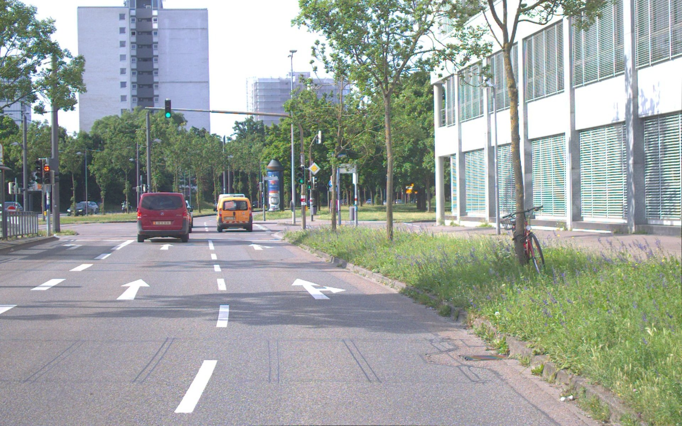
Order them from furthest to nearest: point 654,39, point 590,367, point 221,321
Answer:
point 654,39, point 221,321, point 590,367

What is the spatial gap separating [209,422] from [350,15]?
24325 mm

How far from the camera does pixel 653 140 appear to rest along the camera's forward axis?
31.6 m

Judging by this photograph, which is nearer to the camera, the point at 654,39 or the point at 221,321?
the point at 221,321

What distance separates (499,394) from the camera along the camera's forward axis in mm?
9772

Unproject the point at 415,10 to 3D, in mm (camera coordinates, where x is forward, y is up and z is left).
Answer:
(29963, 4855, -1893)

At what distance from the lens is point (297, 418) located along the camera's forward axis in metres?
8.60

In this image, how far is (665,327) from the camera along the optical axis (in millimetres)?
10455

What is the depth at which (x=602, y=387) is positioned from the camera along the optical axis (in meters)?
9.28

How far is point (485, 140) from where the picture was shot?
50634 millimetres

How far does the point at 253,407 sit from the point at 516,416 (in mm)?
1944

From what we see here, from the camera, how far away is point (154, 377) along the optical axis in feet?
34.9

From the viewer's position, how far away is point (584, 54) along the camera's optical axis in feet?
121

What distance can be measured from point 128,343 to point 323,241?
2480cm

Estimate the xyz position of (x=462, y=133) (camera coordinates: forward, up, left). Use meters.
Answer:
(55.12, 3.37, -5.59)

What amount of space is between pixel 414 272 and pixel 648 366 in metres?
12.1

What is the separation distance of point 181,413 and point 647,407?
3280 mm

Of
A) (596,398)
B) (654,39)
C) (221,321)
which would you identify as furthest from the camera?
(654,39)

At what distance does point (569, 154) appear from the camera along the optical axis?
130 feet

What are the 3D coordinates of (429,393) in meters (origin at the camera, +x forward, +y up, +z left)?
(9.88, -1.49, -0.74)

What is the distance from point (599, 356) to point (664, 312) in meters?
1.45

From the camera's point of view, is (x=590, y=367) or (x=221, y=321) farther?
(x=221, y=321)

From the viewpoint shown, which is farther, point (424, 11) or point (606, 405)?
point (424, 11)
